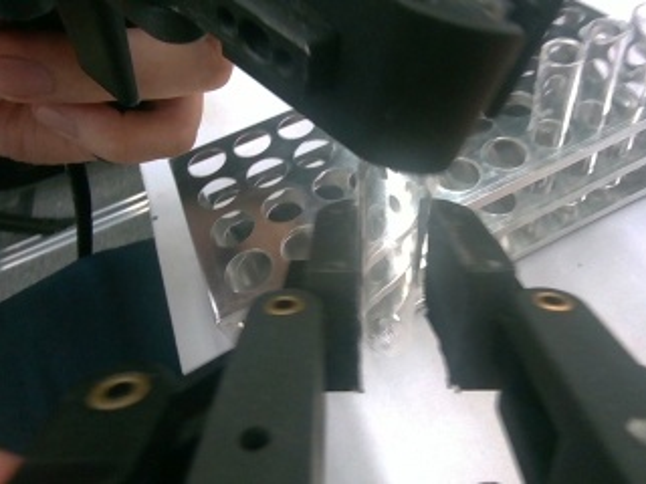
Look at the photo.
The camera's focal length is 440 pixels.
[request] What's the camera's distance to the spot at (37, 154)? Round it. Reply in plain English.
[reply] In this image, the depth of the spot at (37, 154) is roughly 16cm.
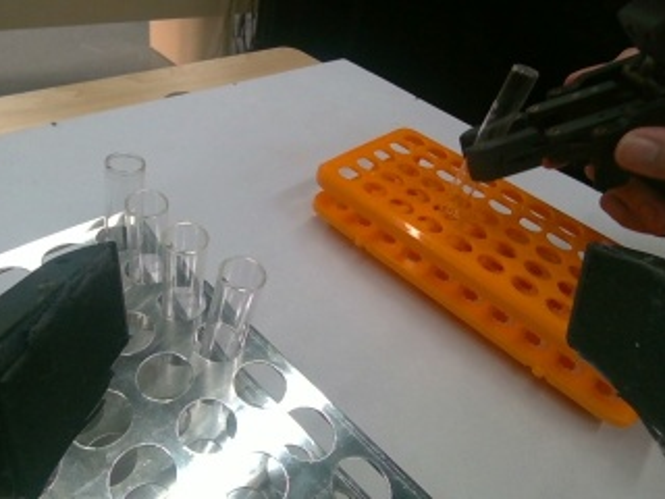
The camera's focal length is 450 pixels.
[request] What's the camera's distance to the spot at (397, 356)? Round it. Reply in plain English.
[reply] In this image, the depth of the spot at (397, 356) is roughly 27cm.
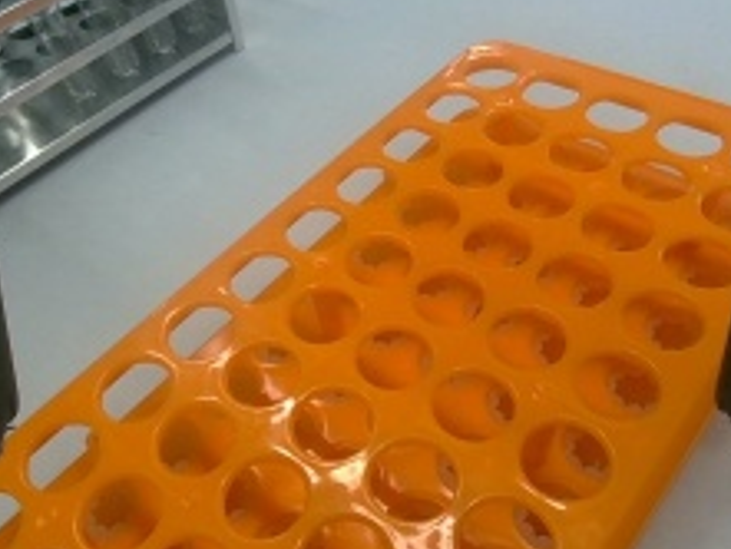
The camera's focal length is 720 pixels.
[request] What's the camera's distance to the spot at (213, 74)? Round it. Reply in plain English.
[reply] In this image, the depth of the spot at (213, 74) is roughly 35cm.
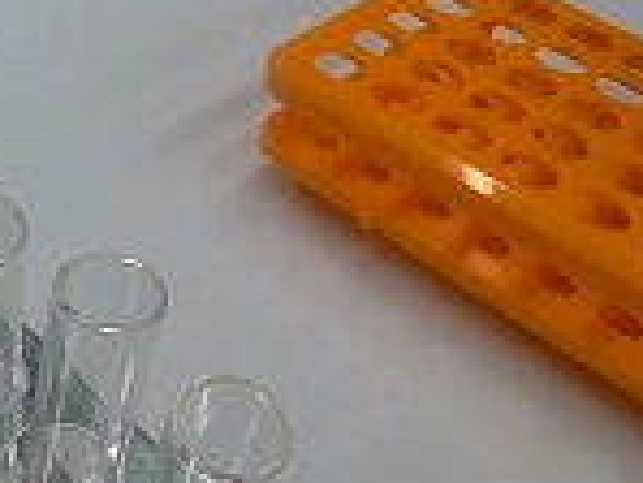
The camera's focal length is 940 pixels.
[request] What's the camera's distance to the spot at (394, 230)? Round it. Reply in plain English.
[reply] In this image, the depth of the spot at (394, 230) is roughly 29cm.
